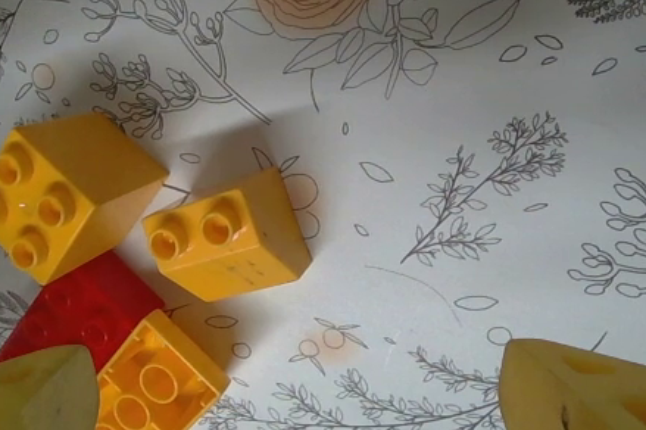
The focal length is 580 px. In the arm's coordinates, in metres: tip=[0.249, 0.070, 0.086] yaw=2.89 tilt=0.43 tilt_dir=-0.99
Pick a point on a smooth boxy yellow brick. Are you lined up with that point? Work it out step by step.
Smooth boxy yellow brick: at (69, 183)
Spot straight below the gripper: (380, 236)
Gap right in the image ≈ -0.073 m
Gap up in the image ≈ 0.019 m
Image right, in the arm's axes = (cos(yaw), sin(yaw)) = (cos(2.89), sin(2.89)) = (-0.969, 0.249)
Image up, in the arm's axes = (-sin(yaw), cos(yaw)) = (-0.249, -0.969)
Move = gap right × image right + gap up × image up = -0.073 × (-0.969, 0.249) + 0.019 × (-0.249, -0.969) = (0.066, -0.037) m
Target = tip + move = (0.249, 0.070) + (0.066, -0.037) = (0.315, 0.033) m
Distance to move = √(0.066² + (-0.037)²) = 0.076 m
Lined up (within 0.02 m)? 0.076 ≥ 0.02, so no
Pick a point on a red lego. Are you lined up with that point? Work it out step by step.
Red lego: at (91, 308)
Spot straight below the gripper: (380, 236)
Gap right in the image ≈ -0.084 m
Gap up in the image ≈ -0.024 m
Image right, in the arm's axes = (cos(yaw), sin(yaw)) = (cos(2.89), sin(2.89)) = (-0.969, 0.249)
Image up, in the arm's axes = (-sin(yaw), cos(yaw)) = (-0.249, -0.969)
Move = gap right × image right + gap up × image up = -0.084 × (-0.969, 0.249) + (-0.024) × (-0.249, -0.969) = (0.087, 0.002) m
Target = tip + move = (0.249, 0.070) + (0.087, 0.002) = (0.336, 0.072) m
Distance to move = √(0.087² + 0.002²) = 0.087 m
Lined up (within 0.02 m)? 0.087 ≥ 0.02, so no
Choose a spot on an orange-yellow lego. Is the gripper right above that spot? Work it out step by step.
Orange-yellow lego: at (233, 242)
Spot straight below the gripper: (380, 236)
Gap right in the image ≈ -0.032 m
Gap up in the image ≈ 0.004 m
Image right, in the arm's axes = (cos(yaw), sin(yaw)) = (cos(2.89), sin(2.89)) = (-0.969, 0.249)
Image up, in the arm's axes = (-sin(yaw), cos(yaw)) = (-0.249, -0.969)
Move = gap right × image right + gap up × image up = -0.032 × (-0.969, 0.249) + 0.004 × (-0.249, -0.969) = (0.030, -0.012) m
Target = tip + move = (0.249, 0.070) + (0.030, -0.012) = (0.279, 0.058) m
Distance to move = √(0.030² + (-0.012)²) = 0.032 m
Lined up (within 0.02 m)? 0.032 ≥ 0.02, so no
